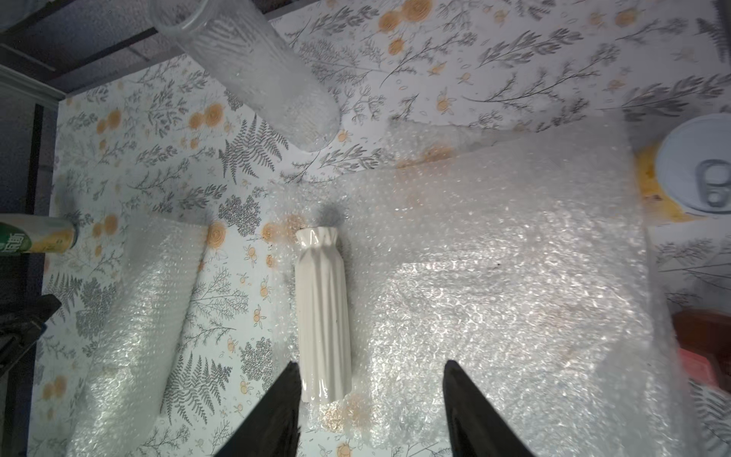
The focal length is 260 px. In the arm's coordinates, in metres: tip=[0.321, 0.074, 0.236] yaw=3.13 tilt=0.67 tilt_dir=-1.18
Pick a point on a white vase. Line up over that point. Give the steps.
White vase: at (321, 297)
Going straight down, the gripper lands at: (425, 304)
Offset right in the image ≈ -0.111 m
Offset up in the image ≈ 0.008 m
Image right, in the arm's axes = (cos(yaw), sin(yaw)) = (cos(3.13), sin(3.13)) = (-1.000, 0.012)
Image up, in the arm's axes = (-sin(yaw), cos(yaw)) = (-0.012, -1.000)
Move = offset right × image right + offset up × image up = -0.111 × (-1.000, 0.012) + 0.008 × (-0.012, -1.000) = (0.111, -0.009) m
Target = tip + move = (0.321, 0.074) + (0.111, -0.009) = (0.432, 0.065) m
Length of the move = √(0.111² + (-0.009)²) = 0.111 m
Lined up to begin with (within 0.02 m)? 0.111 ≥ 0.02, so no
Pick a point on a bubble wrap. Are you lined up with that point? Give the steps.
Bubble wrap: at (120, 400)
Going straight down, the gripper lands at: (425, 304)
Offset right in the image ≈ -0.401 m
Offset up in the image ≈ -0.129 m
Image right, in the arm's axes = (cos(yaw), sin(yaw)) = (cos(3.13), sin(3.13)) = (-1.000, 0.012)
Image up, in the arm's axes = (-sin(yaw), cos(yaw)) = (-0.012, -1.000)
Move = offset right × image right + offset up × image up = -0.401 × (-1.000, 0.012) + (-0.129) × (-0.012, -1.000) = (0.403, 0.124) m
Target = tip + move = (0.321, 0.074) + (0.403, 0.124) = (0.724, 0.198) m
Length of the move = √(0.403² + 0.124²) = 0.422 m
Lined up (within 0.02 m)? 0.422 ≥ 0.02, so no
